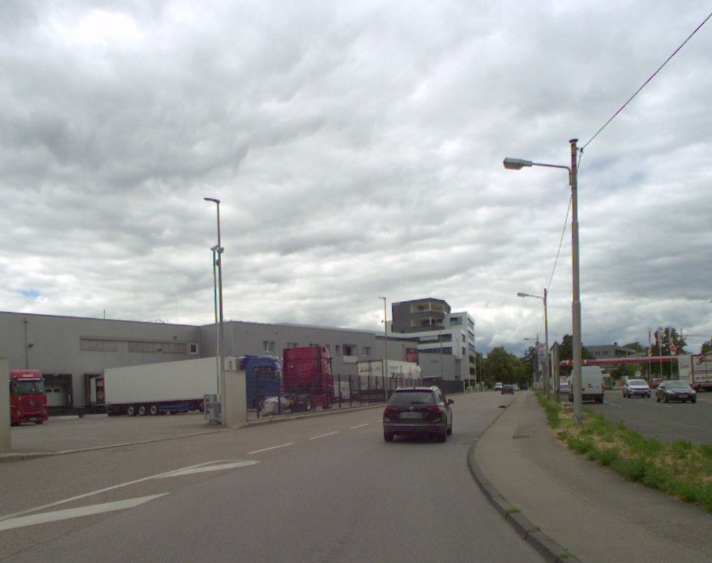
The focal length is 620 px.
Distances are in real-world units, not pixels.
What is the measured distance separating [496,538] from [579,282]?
14.3 meters

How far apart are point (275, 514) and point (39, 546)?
2.75 meters

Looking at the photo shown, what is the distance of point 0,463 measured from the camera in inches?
444

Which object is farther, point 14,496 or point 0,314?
point 0,314

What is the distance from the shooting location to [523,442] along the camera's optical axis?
49.5 ft

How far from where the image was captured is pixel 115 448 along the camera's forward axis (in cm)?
1494

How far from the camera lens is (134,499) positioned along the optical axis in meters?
8.08

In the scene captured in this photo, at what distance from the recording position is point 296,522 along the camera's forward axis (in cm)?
667

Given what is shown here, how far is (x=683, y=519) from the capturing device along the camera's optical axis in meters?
6.25

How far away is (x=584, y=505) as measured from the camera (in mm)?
7139

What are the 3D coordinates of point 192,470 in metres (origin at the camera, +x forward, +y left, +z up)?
(11.22, 3.18, -3.55)

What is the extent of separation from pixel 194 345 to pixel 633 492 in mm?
68975

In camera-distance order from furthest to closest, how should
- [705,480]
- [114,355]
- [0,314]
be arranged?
1. [114,355]
2. [0,314]
3. [705,480]

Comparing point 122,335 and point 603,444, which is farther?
point 122,335

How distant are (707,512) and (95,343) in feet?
209

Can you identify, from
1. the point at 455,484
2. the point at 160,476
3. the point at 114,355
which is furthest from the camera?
the point at 114,355

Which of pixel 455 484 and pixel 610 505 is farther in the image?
pixel 455 484

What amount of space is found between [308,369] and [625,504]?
30.8 m

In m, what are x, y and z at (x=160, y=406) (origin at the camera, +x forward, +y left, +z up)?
(45.72, 15.26, -9.44)

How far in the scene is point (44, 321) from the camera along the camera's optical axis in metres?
57.8

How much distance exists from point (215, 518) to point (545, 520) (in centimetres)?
368

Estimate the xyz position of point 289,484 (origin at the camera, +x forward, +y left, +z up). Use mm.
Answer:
(9407, 1088, -3177)

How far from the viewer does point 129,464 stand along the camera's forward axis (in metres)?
11.8
